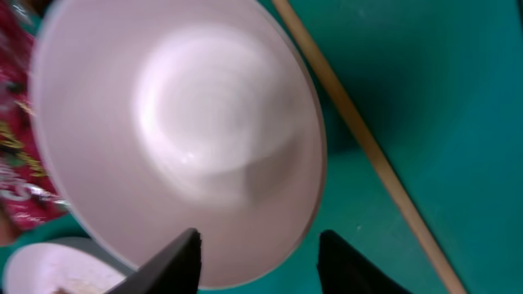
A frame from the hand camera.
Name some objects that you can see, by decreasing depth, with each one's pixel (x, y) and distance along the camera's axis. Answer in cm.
- red plastic package: [28, 195], 15.1 cm
- white bowl: [155, 120], 13.8 cm
- wooden stick: [315, 59], 11.6 cm

